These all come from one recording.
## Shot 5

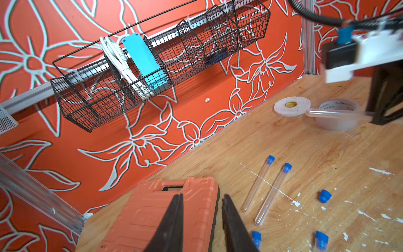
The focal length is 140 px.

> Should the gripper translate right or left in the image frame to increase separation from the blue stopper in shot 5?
Left.
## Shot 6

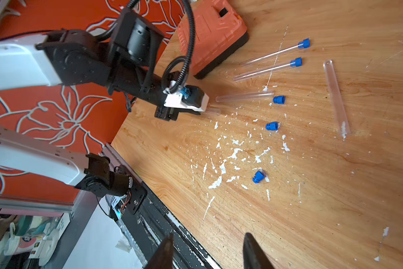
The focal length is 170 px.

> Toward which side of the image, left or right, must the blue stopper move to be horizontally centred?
Left.
